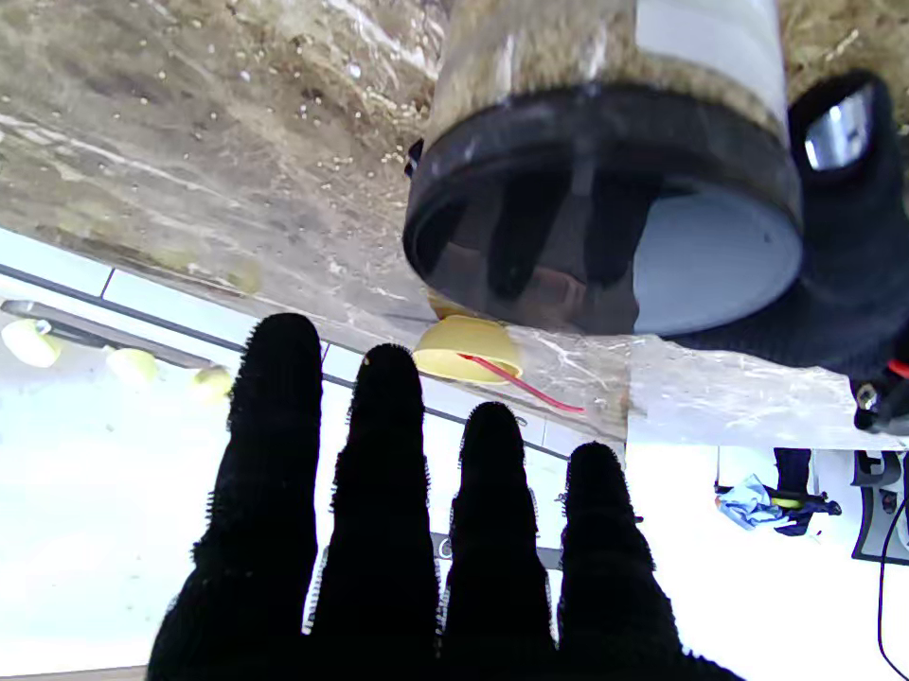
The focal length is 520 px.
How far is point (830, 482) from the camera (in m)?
2.146
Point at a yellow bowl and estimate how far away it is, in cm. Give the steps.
Pixel: (461, 334)
Edges: (420, 340), (519, 359)
Size in pixels = sqrt((519 - 420)^2 + (359 - 340)^2) = 101 px
True size ≈ 8.2 cm
Depth = focal length * true size / size in pixels = 520 * 8.2 / 101 = 42.2 cm
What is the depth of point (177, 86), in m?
0.216
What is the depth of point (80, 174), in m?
0.302
